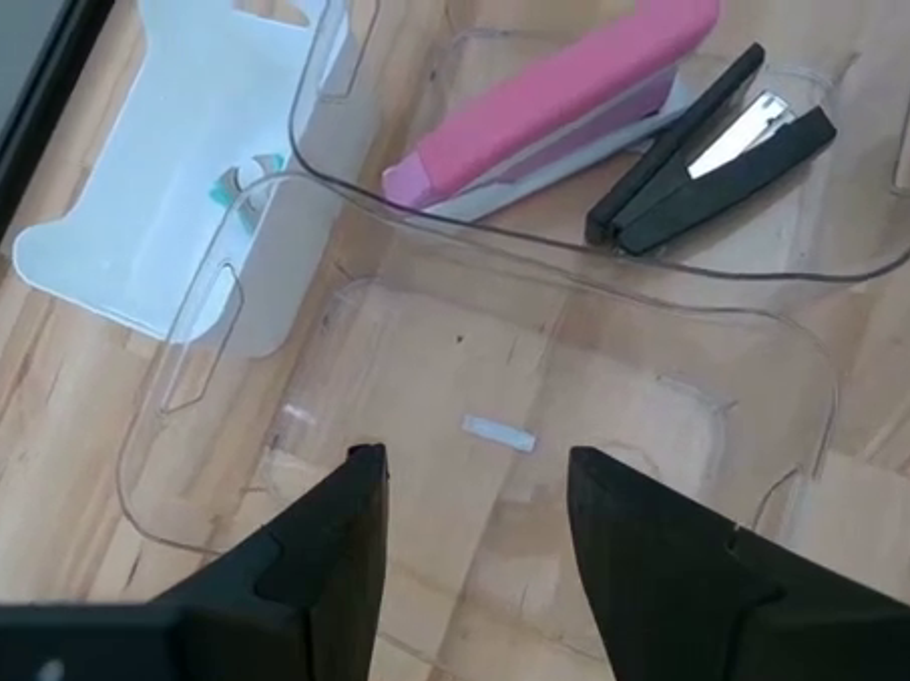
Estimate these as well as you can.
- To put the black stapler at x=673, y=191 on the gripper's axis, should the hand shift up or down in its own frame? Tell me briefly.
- Go up.
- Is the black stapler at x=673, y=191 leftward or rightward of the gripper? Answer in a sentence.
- To line up with the black stapler at x=673, y=191, the gripper must shift right.
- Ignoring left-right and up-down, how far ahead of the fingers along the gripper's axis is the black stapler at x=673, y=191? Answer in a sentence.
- Counting only the direction the gripper points, the black stapler at x=673, y=191 is ahead of the jaw tips by 24.7 cm.
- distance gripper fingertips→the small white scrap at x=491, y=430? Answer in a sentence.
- From the fingertips, the distance to the small white scrap at x=491, y=430 comes to 24.5 cm.
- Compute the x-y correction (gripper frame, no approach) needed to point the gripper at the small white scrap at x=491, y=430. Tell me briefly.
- You'd move 2.6 cm to the right and 9.7 cm down.
